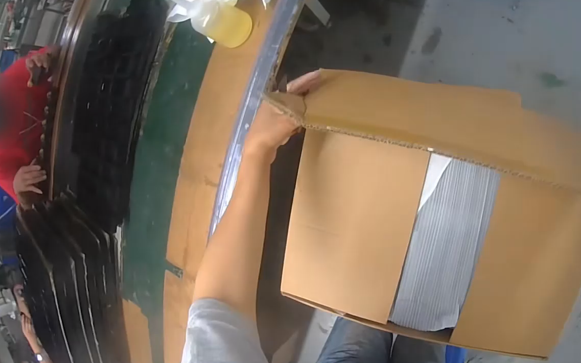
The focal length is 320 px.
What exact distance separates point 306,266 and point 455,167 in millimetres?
299

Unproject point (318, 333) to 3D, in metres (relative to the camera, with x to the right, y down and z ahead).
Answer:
(0.098, 0.684, 1.297)

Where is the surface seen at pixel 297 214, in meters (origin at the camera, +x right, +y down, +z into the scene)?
(0.012, 0.056, 0.538)

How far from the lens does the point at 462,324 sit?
16.58 inches

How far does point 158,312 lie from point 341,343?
430 millimetres

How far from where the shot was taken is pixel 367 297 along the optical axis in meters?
0.497

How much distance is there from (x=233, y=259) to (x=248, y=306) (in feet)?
0.176

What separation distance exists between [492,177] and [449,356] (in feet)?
2.183

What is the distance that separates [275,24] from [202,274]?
0.375m

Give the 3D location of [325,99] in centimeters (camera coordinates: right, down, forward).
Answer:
(4.1, -10.0, 37.6)

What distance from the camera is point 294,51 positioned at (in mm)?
1231

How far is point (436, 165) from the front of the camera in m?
0.436

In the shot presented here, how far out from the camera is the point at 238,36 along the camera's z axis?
0.484 m

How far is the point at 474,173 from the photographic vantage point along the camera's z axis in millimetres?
407

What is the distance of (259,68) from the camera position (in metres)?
0.471

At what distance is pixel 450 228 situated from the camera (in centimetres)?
43.2

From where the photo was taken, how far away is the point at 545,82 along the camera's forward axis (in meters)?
0.796
